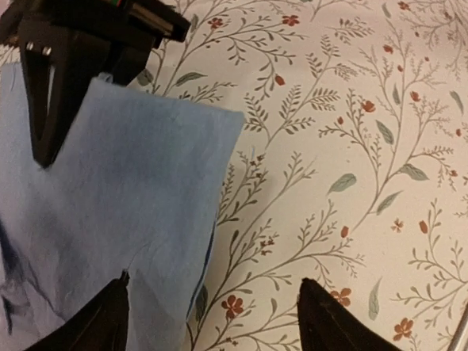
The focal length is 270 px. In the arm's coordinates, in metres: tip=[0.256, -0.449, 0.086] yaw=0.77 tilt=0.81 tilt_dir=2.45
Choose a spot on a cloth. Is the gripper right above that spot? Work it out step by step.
Cloth: at (124, 198)
Going straight down, the gripper lands at: (227, 277)
Offset right in the image ≈ -0.042 m
Offset up in the image ≈ 0.040 m
Image right, in the arm's axes = (cos(yaw), sin(yaw)) = (cos(0.77), sin(0.77)) = (0.718, 0.696)
Image up, in the arm's axes = (-sin(yaw), cos(yaw)) = (-0.696, 0.718)
Move = offset right · image right + offset up · image up = -0.042 · (0.718, 0.696) + 0.040 · (-0.696, 0.718) = (-0.058, -0.001) m
New position = tip + move = (0.256, -0.449) + (-0.058, -0.001) = (0.198, -0.450) m
Distance to move = √((-0.058)² + (-0.001)²) = 0.058 m
Lined up (within 0.02 m)? 0.058 ≥ 0.02, so no
